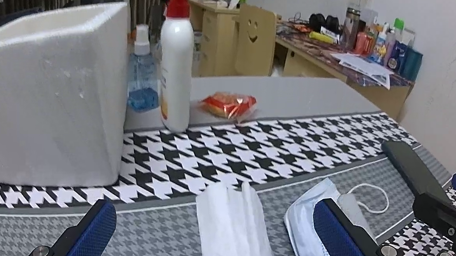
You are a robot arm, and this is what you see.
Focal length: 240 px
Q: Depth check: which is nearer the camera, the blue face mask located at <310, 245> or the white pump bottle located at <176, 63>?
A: the blue face mask
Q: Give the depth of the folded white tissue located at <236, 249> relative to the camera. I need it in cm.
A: 17.1 centimeters
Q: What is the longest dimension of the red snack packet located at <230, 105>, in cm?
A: 8.1 centimeters
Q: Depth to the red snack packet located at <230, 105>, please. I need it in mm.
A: 347 millimeters
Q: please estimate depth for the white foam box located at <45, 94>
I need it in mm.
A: 153 millimeters
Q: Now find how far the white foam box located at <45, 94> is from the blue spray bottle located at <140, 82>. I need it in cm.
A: 18.8 centimeters
